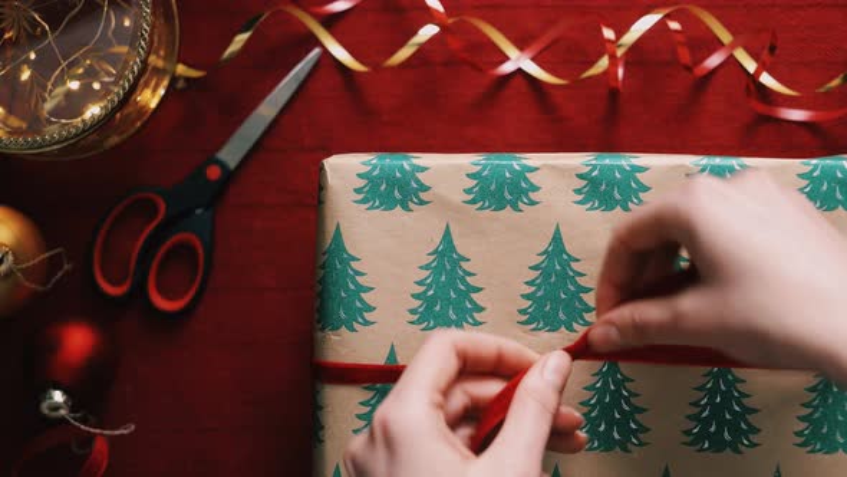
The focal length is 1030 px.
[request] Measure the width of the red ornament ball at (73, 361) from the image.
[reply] 55 mm
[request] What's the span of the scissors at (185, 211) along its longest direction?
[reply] 221 mm
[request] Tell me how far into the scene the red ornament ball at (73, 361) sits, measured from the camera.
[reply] 656 mm
